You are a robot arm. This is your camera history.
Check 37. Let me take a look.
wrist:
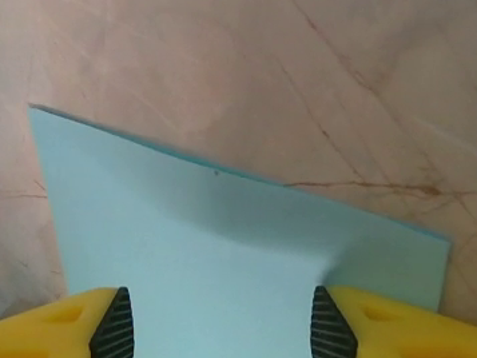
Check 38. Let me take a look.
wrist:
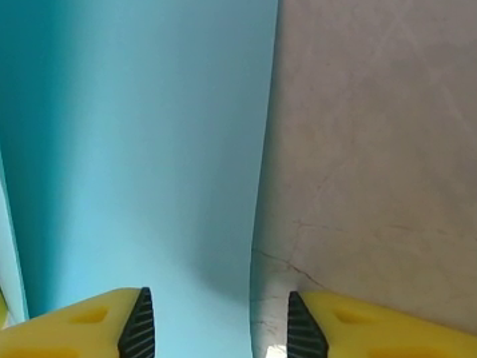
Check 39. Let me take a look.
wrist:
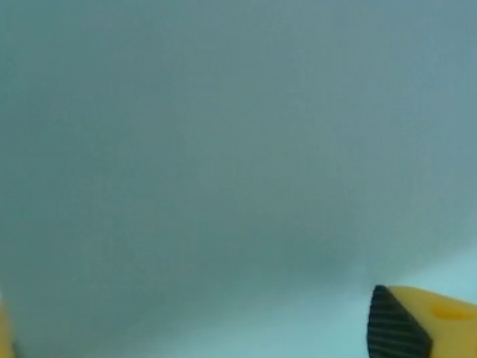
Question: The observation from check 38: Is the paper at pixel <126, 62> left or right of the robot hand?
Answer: left

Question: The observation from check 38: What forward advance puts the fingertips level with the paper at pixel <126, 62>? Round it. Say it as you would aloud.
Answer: one inch

